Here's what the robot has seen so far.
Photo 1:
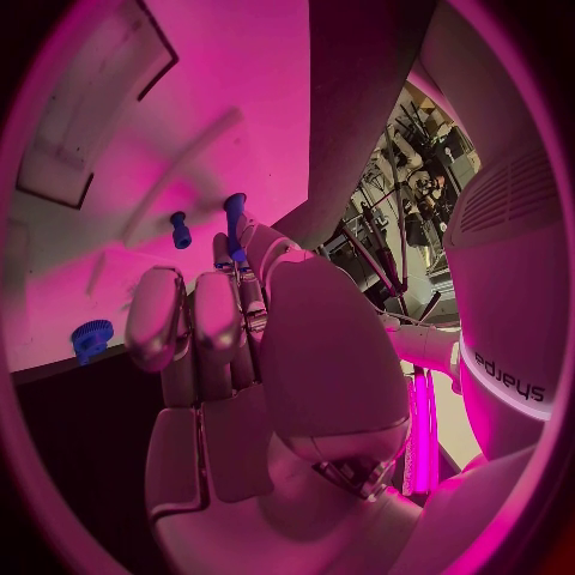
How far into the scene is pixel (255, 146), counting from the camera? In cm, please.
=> 10.1 centimeters
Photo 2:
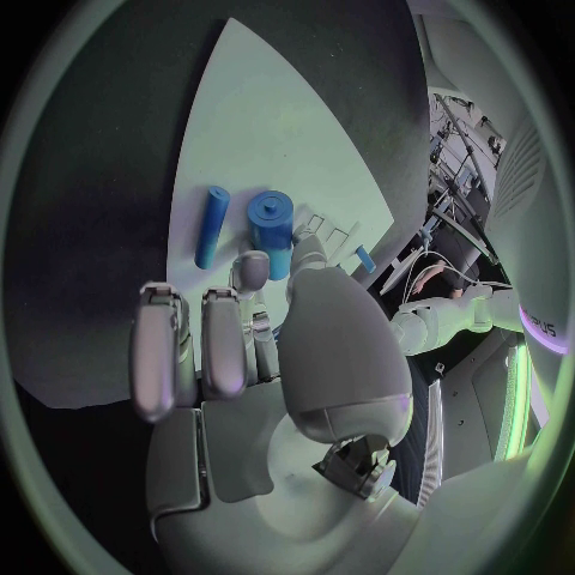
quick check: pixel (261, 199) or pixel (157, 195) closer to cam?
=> pixel (157, 195)
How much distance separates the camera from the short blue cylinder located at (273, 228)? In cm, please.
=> 10.9 centimeters
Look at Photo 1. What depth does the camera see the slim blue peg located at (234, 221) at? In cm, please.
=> 12.4 centimeters
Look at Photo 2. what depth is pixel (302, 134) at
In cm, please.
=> 9.5 centimeters
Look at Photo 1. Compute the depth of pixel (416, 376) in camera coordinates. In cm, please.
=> 47.2 centimeters
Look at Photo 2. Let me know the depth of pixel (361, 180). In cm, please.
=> 16.1 centimeters
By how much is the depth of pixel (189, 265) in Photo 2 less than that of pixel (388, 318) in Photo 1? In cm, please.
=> 31.0 centimeters
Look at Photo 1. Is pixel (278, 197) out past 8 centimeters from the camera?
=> yes
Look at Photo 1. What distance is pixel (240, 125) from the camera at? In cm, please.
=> 7.9 centimeters
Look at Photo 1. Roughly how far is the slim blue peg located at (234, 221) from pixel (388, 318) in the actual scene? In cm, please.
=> 49.4 centimeters
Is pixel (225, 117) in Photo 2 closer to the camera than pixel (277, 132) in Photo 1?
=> yes
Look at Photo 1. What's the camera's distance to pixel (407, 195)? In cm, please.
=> 180.0 centimeters
